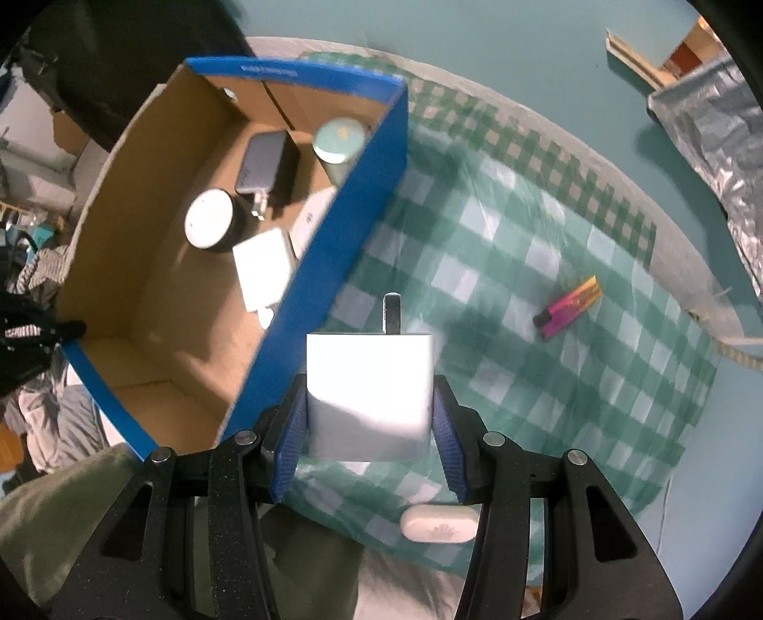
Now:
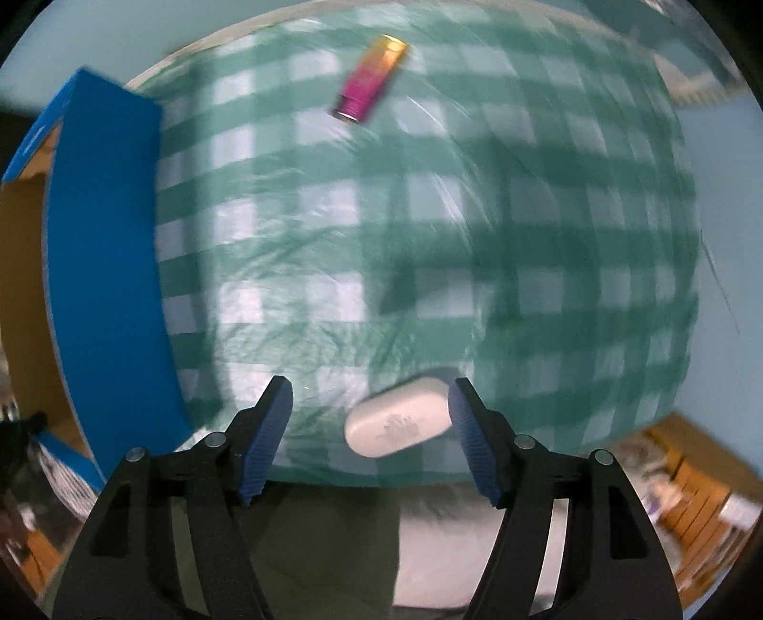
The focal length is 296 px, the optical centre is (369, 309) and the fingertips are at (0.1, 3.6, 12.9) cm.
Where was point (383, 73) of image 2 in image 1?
[578, 311]
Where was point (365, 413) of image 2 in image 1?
[425, 513]
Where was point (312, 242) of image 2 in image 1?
[467, 398]
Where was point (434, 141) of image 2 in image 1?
[569, 377]
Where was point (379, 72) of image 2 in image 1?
[577, 309]
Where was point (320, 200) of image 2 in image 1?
[490, 376]
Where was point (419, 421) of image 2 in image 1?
[456, 532]
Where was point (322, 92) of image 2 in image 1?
[536, 291]
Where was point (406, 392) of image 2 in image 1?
[458, 513]
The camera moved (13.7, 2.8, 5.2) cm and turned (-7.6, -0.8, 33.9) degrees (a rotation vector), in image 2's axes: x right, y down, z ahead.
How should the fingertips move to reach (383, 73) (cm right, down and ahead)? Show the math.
Match in image 1: (578, 311)
Lens distortion: too large to triangulate
Depth by eye ≈ 14.6 cm
Right of the camera ≈ 0.9 cm
Down from the camera ≈ -15.3 cm
From the fingertips = (right, down, depth) - fingertips = (0.9, -15.3, 14.6) - (0.1, 3.6, 12.9) = (0.8, -18.9, 1.7) cm
Would closing now pinch that exact spot? no
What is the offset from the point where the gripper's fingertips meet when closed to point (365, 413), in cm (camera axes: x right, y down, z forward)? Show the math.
Match in image 1: (425, 513)
Lens distortion: too large to triangulate
Depth by eye ≈ 16.6 cm
Right of the camera ≈ -0.2 cm
Down from the camera ≈ 6.1 cm
From the fingertips = (right, down, depth) - fingertips = (-0.2, 6.1, 16.6) - (0.1, 3.6, 12.9) = (-0.3, 2.5, 3.7) cm
Would closing now pinch that exact spot? no
